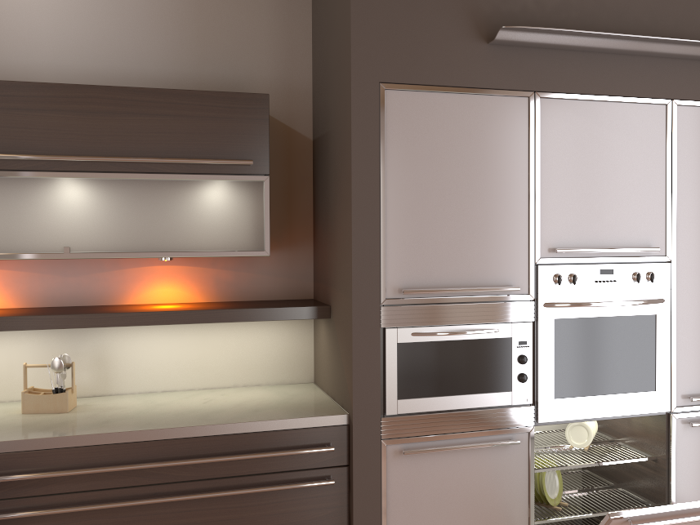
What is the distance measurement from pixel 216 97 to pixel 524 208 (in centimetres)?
119

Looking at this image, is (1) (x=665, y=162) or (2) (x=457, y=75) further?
(1) (x=665, y=162)

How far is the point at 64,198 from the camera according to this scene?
2.49 metres

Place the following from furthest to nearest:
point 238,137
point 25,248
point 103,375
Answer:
point 103,375
point 238,137
point 25,248

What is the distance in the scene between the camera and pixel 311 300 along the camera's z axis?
2992mm

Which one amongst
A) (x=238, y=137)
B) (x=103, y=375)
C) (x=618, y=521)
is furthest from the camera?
(x=103, y=375)

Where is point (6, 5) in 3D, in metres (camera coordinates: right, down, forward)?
(-1.27, -0.96, 2.69)

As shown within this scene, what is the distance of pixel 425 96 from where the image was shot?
252 cm

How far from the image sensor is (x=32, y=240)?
2464 millimetres

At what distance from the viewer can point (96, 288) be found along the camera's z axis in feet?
9.24

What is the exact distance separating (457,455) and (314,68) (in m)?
1.62

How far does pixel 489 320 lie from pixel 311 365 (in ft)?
2.72

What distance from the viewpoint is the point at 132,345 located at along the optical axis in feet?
9.38

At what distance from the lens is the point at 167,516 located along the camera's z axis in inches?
93.3

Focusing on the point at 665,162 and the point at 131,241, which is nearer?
the point at 131,241

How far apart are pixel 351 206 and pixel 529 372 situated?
0.91m

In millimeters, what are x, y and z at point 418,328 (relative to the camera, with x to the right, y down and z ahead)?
(240, 231, 2537)

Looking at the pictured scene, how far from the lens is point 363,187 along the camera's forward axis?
2463 mm

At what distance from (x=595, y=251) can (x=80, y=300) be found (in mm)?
1961

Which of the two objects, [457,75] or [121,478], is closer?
[121,478]

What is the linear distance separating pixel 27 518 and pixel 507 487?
1.62m

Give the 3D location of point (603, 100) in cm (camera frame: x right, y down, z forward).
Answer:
(96, -61, 271)

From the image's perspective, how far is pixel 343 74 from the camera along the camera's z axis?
99.7 inches
